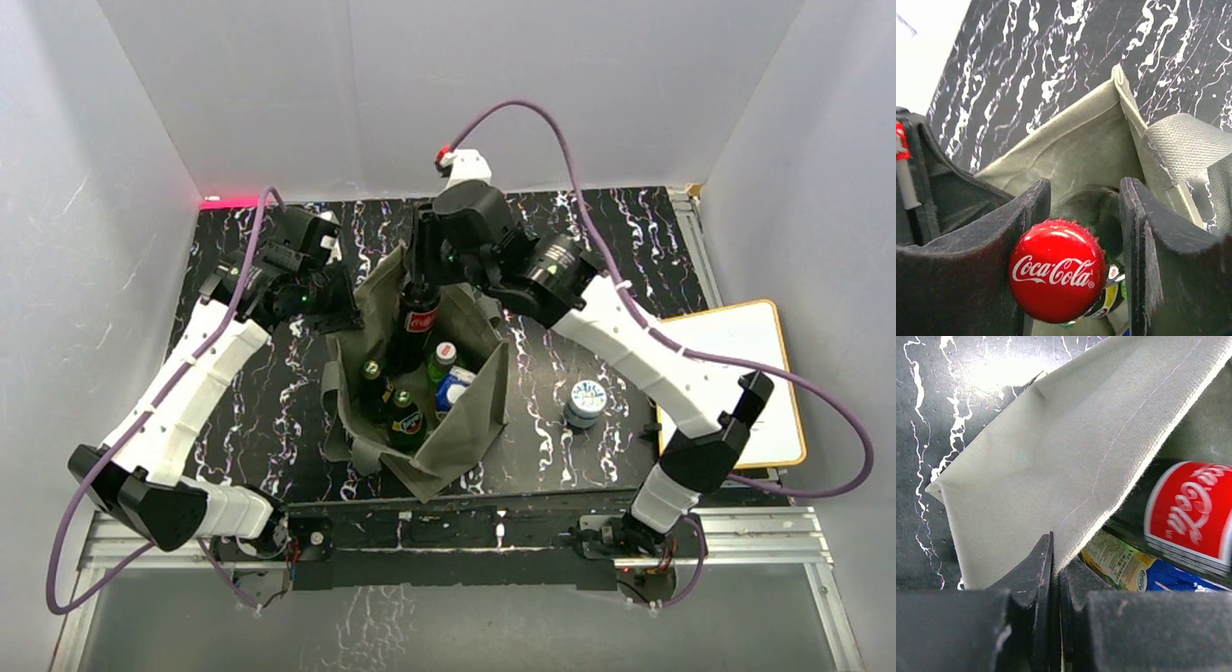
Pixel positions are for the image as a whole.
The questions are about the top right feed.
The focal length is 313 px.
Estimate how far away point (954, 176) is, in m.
0.205
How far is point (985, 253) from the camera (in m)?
0.057
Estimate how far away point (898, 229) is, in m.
0.164
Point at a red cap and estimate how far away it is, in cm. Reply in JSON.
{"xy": [1057, 270], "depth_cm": 8.6}
